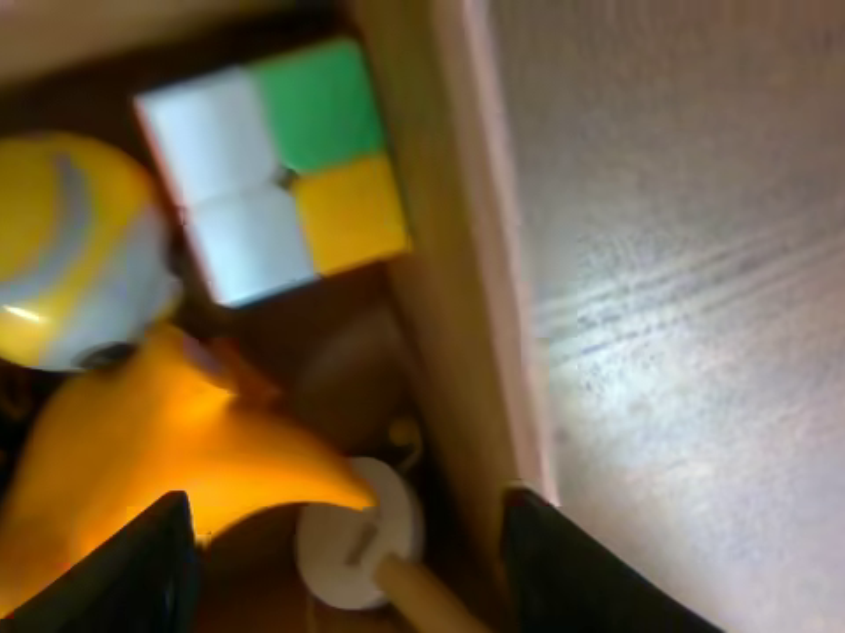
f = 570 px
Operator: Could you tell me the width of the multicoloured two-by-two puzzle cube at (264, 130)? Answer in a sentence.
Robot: The physical width of the multicoloured two-by-two puzzle cube at (264, 130) comes out to 5.0 centimetres.
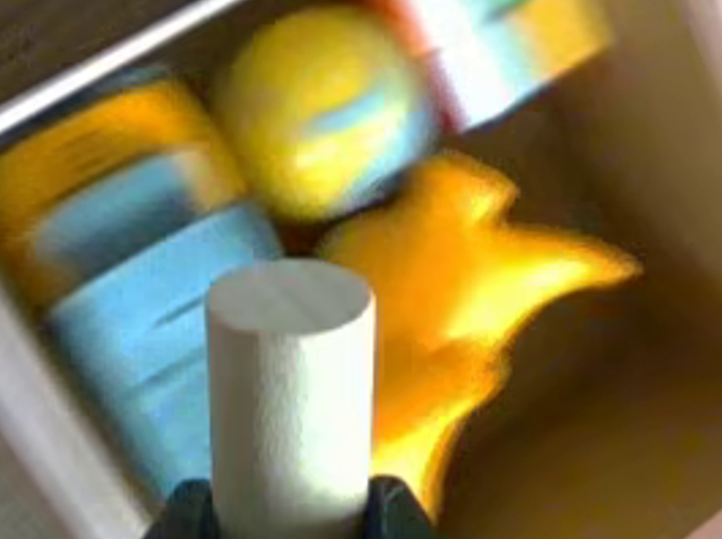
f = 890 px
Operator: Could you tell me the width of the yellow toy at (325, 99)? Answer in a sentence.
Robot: The physical width of the yellow toy at (325, 99) comes out to 5.3 centimetres.
